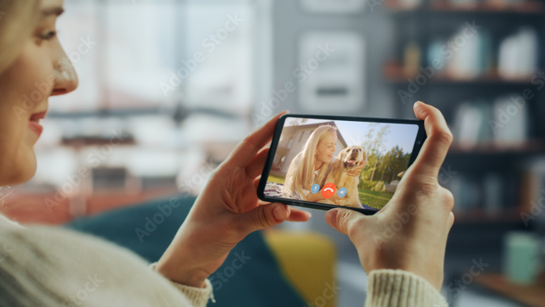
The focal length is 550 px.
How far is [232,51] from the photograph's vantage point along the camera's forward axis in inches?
159

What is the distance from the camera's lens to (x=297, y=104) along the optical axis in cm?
359

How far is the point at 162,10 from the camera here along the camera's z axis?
13.1ft

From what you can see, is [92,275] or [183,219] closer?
[92,275]

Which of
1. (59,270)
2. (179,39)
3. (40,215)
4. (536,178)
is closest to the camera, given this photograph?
(59,270)

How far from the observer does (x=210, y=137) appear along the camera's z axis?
4.01m

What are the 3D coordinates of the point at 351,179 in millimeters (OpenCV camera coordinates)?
(69, 23, 492)

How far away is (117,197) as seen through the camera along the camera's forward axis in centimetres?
342

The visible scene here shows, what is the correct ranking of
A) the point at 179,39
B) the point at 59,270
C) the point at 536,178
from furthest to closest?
1. the point at 179,39
2. the point at 536,178
3. the point at 59,270

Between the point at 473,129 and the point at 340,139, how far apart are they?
3015mm

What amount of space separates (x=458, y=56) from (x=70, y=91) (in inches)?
126

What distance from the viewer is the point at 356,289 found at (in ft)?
8.31

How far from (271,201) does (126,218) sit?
23.3 inches

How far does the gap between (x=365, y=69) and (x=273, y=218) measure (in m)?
3.23

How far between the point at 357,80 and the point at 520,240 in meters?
2.03

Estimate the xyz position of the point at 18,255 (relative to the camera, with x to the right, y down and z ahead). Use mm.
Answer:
(-149, 60, 316)

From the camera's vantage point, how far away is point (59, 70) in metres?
0.44

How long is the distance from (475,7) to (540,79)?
1.99 feet

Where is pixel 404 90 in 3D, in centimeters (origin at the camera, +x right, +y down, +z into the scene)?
(85, -41, 363)

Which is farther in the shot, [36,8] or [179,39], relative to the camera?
[179,39]

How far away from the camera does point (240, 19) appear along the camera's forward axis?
3.97 metres

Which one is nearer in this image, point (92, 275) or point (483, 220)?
point (92, 275)

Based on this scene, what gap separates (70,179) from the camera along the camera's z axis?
354 centimetres
